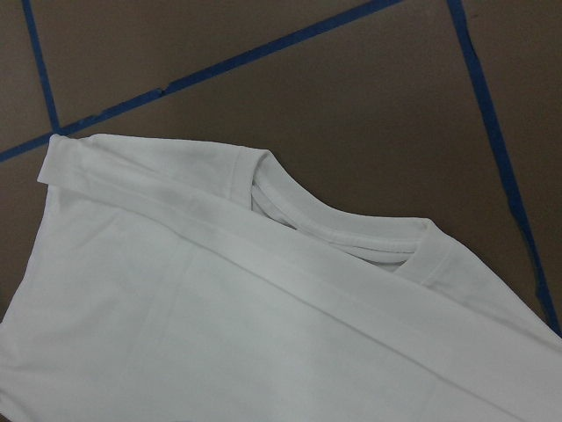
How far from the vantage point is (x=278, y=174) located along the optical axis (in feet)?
1.14

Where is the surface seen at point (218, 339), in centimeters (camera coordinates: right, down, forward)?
(-5.8, 11.7, 36.7)

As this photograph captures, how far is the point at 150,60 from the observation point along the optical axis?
0.39 meters

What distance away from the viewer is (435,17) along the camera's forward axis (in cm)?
32.4

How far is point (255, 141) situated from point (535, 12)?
23.9 centimetres

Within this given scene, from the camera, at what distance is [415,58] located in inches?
12.90

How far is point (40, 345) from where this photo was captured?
1.365 feet

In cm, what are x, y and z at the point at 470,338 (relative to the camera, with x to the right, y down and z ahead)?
(14.5, 9.9, 31.2)

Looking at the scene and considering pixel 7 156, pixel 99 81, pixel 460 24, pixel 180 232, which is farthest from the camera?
pixel 7 156

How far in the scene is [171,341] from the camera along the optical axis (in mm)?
378

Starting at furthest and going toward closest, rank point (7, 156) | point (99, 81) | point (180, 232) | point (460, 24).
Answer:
1. point (7, 156)
2. point (99, 81)
3. point (180, 232)
4. point (460, 24)

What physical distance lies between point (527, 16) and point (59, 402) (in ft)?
1.78

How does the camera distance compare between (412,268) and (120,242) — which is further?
(120,242)

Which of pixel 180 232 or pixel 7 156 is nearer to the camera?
pixel 180 232

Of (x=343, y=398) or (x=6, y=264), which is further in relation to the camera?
(x=6, y=264)

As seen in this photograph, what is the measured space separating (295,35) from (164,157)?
0.529 ft

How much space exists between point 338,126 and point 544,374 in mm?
246

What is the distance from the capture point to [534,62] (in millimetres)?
305

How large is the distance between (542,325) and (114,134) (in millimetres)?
403

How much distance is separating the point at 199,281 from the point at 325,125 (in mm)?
180

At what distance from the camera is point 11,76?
1.417 feet

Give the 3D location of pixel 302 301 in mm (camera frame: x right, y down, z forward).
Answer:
(17, 78, 347)

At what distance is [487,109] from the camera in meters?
0.31
